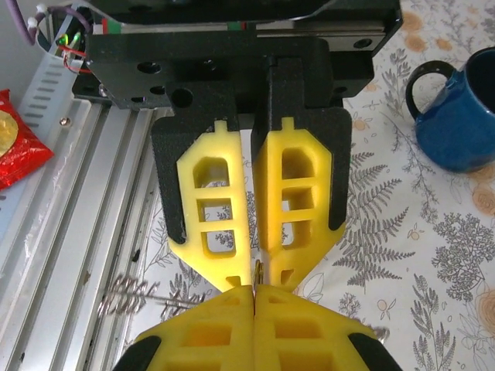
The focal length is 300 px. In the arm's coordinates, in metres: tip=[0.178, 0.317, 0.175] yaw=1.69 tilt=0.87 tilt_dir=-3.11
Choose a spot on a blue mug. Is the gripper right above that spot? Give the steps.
Blue mug: at (456, 127)
Spot straight below the gripper: (231, 314)
Error right in the picture ~ 0.195 m
Error up in the picture ~ 0.146 m
Picture right, in the arm's axes = (cos(yaw), sin(yaw)) = (cos(1.69), sin(1.69)) = (-0.119, 0.993)
Picture up, in the arm's axes = (-sin(yaw), cos(yaw)) = (-0.993, -0.119)
Move = error right * picture right + error up * picture up = 0.195 * (-0.119, 0.993) + 0.146 * (-0.993, -0.119) = (-0.168, 0.176) m
Goal = tip + move = (0.178, 0.317) + (-0.168, 0.176) = (0.010, 0.493) m
Distance to move = sqrt((-0.168)**2 + 0.176**2) = 0.243 m
Lined up (within 0.02 m)? 0.243 >= 0.02, so no
